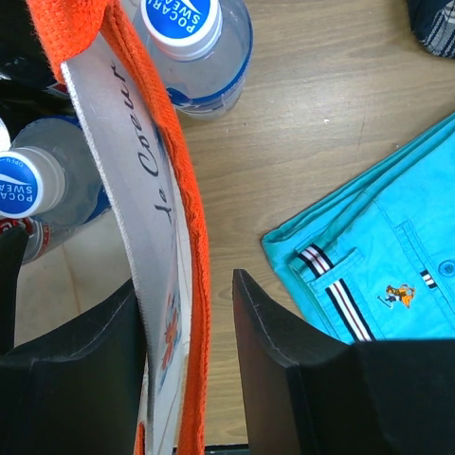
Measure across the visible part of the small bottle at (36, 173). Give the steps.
Physical size: about 5.3 cm
Endpoints: (20, 132), (56, 226)
Size in the image = sqrt((56 - 20)^2 + (226 - 132)^2) = 101 px
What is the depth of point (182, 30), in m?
0.141
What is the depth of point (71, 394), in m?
0.060
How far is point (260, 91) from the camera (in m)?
0.338
